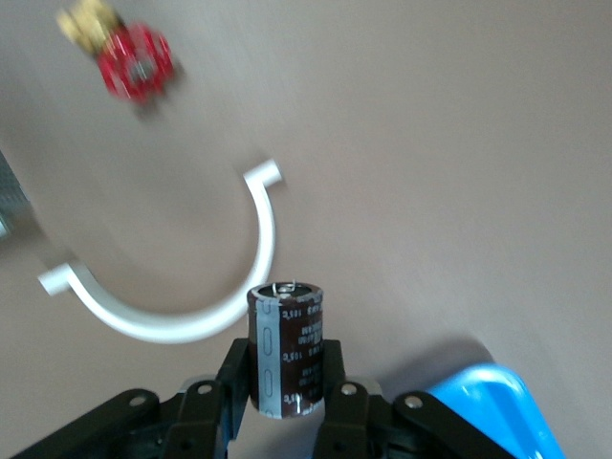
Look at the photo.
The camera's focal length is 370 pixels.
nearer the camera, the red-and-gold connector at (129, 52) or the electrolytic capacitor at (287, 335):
The electrolytic capacitor
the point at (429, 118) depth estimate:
29 cm
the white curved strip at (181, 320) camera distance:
30 cm
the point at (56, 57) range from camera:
27 cm
